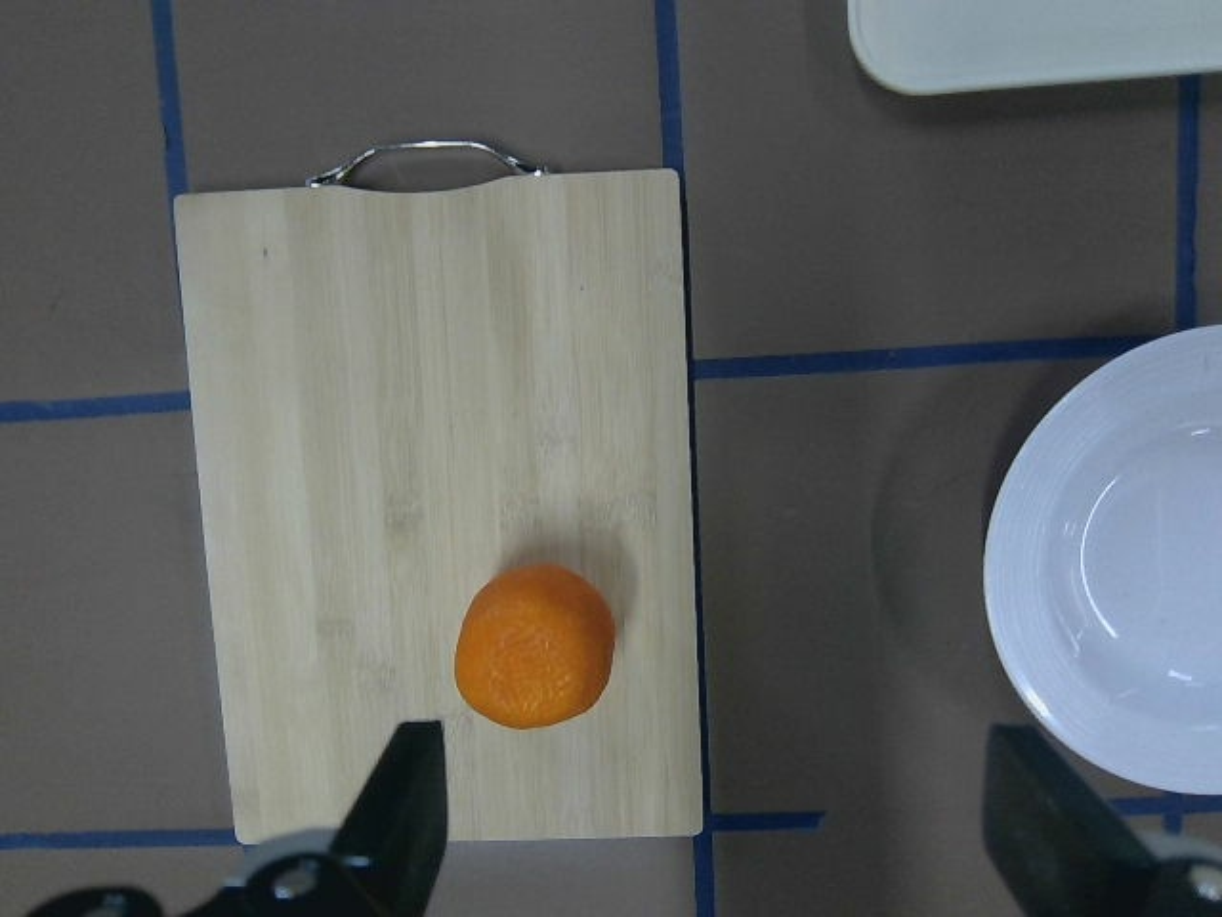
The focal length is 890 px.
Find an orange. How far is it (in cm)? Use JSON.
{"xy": [537, 639], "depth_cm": 37.3}
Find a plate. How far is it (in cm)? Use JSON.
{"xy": [1104, 526], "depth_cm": 42.6}
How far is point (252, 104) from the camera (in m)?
0.42
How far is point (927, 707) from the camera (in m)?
0.45
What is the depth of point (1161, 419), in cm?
40.6
